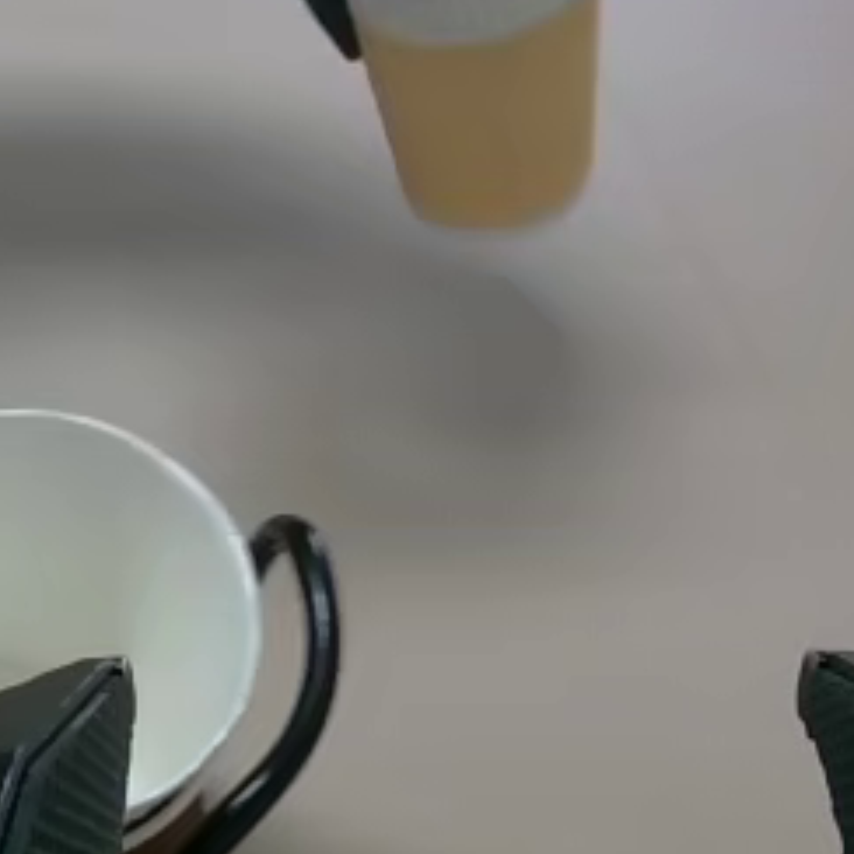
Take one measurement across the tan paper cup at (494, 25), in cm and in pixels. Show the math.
Physical span ≈ 6.4 cm
Opposite edges: (356, 20), (597, 30)
Span in the image = √((597 − 356)² + (30 − 20)²) = 241 px
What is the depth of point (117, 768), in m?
0.10
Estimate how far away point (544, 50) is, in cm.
34.6
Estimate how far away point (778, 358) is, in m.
0.48
